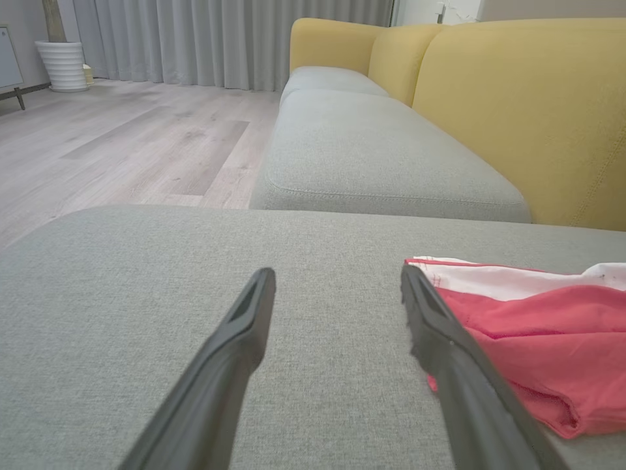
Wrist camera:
Guess how far point [354, 247] is from the lens.
Answer:
Depth: 33.8 cm.
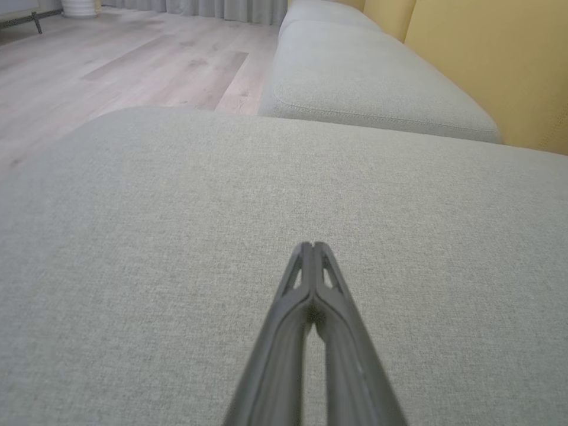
Guess how far point [103, 400] is from the lens.
Answer:
Depth: 15.6 cm.
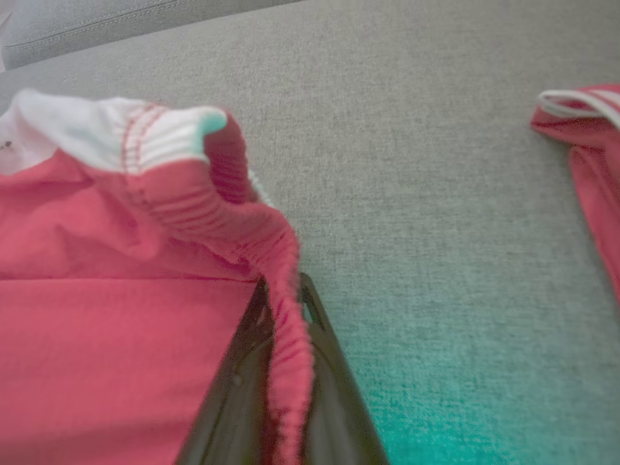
Guess how far point [599, 179] is from the lens.
Answer:
Depth: 11.3 cm.
